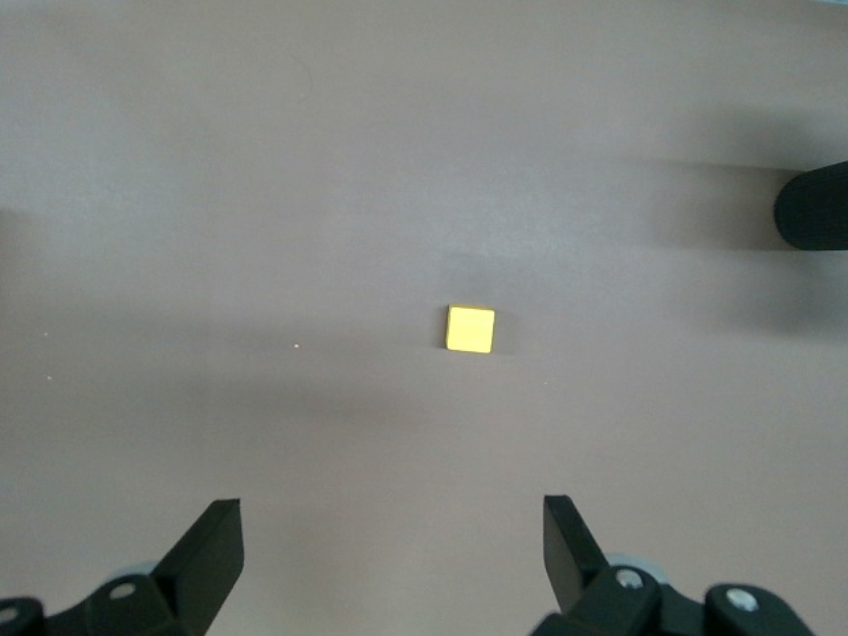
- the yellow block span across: 5 centimetres.
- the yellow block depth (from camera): 58 centimetres.
